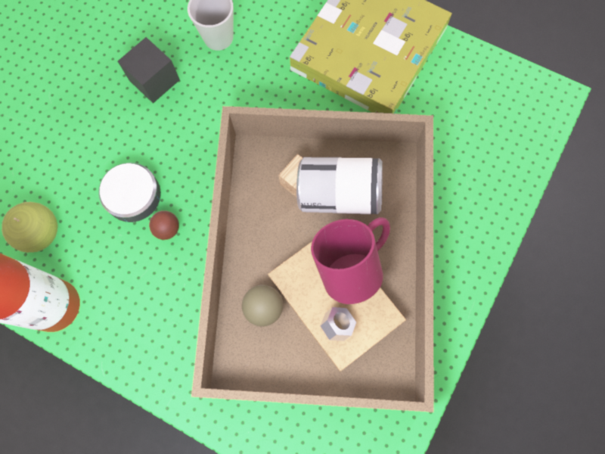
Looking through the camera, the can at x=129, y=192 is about eight hundred twenty-eight millimetres away.
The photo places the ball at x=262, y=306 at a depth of seven hundred fifty-six millimetres.
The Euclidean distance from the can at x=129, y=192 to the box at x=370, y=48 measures four hundred twenty-two millimetres.
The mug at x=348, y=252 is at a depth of seven hundred ninety-one millimetres.
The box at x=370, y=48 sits eight hundred seventy-eight millimetres from the camera.
